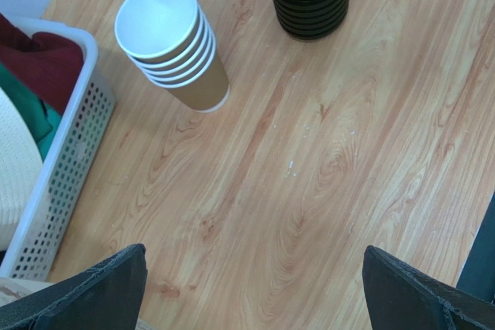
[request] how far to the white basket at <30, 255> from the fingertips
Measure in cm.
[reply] around 40.1cm
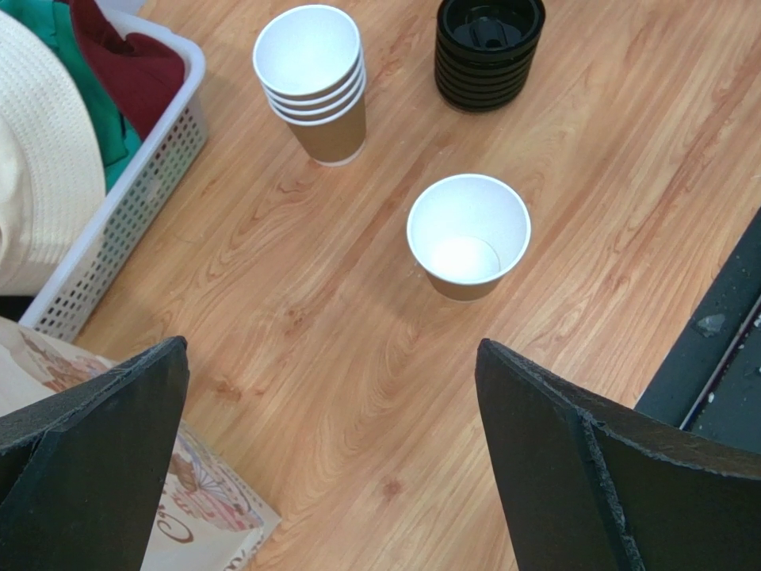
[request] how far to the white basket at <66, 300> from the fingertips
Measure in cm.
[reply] around 38.8cm
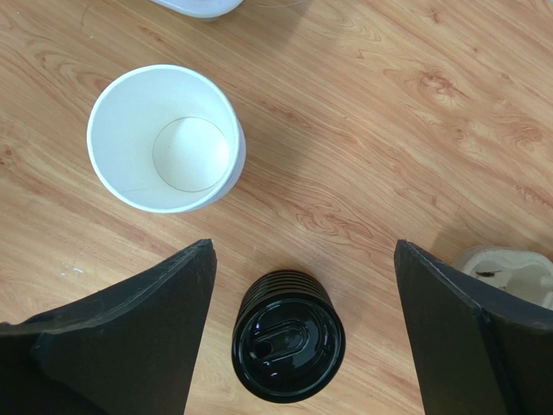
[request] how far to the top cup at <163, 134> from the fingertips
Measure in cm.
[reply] around 19.9cm
